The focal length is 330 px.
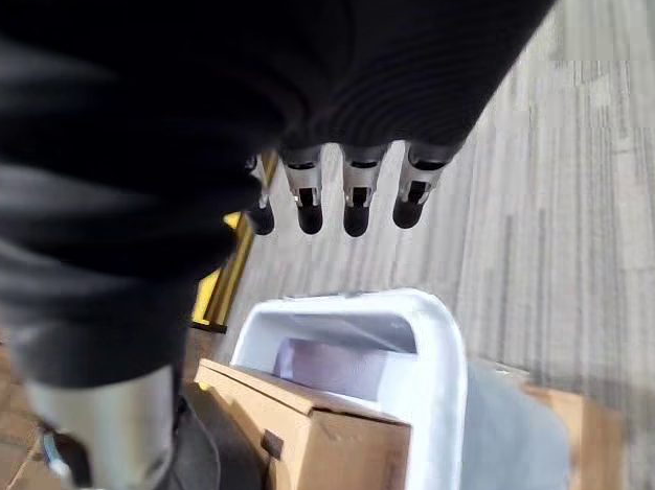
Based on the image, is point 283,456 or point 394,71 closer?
point 394,71

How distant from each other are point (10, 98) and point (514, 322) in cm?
82.3

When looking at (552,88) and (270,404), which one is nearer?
(270,404)

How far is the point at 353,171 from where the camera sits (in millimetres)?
132

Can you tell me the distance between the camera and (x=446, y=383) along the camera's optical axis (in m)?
0.267

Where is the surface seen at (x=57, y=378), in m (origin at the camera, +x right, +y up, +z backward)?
(-0.042, -0.021, -0.049)

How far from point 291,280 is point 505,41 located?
142.9cm

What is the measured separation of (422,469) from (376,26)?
298 millimetres

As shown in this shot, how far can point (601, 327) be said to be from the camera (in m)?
0.603

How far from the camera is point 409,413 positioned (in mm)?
306

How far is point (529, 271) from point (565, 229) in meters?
0.106

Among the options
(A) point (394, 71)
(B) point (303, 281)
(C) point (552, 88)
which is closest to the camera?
(A) point (394, 71)

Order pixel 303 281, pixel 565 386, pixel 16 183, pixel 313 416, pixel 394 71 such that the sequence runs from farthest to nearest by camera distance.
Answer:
pixel 303 281 > pixel 565 386 > pixel 313 416 > pixel 394 71 > pixel 16 183

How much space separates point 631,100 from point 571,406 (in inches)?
24.47

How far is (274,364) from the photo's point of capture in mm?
545

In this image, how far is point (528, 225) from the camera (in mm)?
766

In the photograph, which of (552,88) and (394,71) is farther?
(552,88)

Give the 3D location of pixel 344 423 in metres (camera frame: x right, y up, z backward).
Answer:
(0.014, -0.148, -0.268)

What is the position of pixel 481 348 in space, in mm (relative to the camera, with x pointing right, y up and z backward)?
(342, -232, -747)

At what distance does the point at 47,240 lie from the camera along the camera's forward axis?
0.046 m

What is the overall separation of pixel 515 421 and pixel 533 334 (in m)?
0.352

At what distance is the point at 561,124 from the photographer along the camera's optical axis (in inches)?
31.13

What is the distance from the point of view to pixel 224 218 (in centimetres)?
6.7
